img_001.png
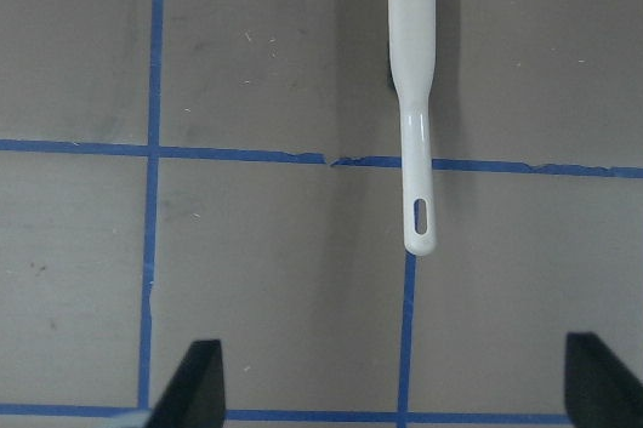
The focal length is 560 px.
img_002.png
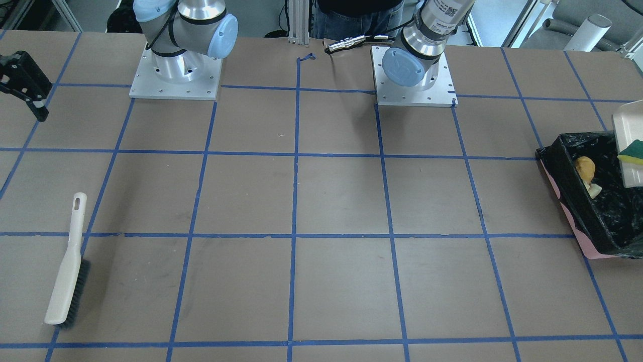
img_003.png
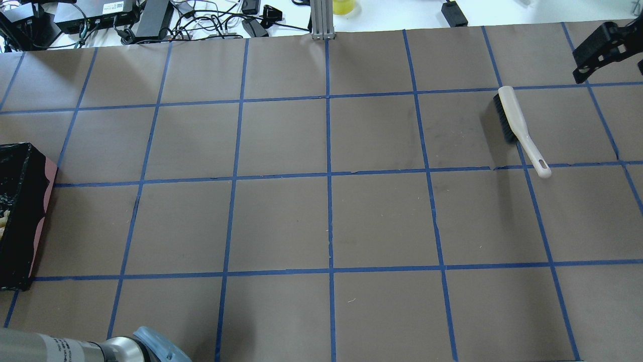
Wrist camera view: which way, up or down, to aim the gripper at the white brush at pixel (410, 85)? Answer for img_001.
In the wrist camera image, pointing straight at the white brush at pixel (410, 85) requires the gripper to move up.

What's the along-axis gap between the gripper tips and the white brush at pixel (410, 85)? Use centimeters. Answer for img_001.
Projected onto the approach axis, the distance from the fingertips to the white brush at pixel (410, 85) comes to 31.0 centimeters.

